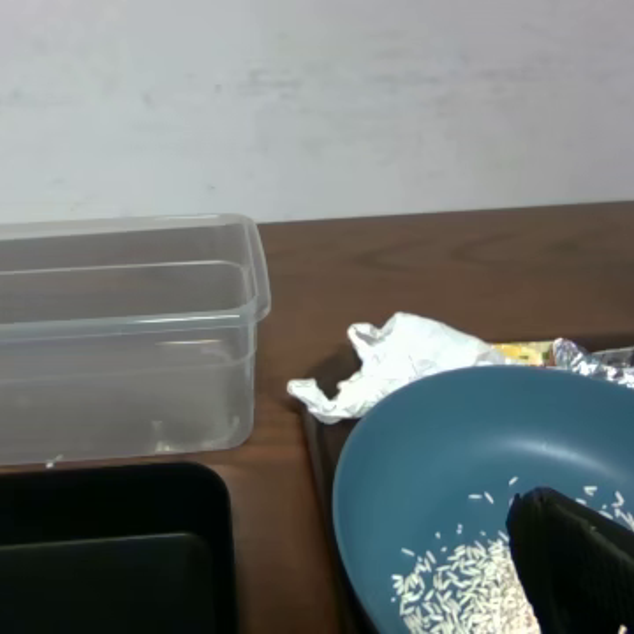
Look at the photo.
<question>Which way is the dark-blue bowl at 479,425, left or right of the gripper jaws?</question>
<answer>right</answer>
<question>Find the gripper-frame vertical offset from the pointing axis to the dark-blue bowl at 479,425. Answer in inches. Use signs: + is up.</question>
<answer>-4.6</answer>
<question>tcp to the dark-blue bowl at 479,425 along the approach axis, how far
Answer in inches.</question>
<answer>7.2</answer>
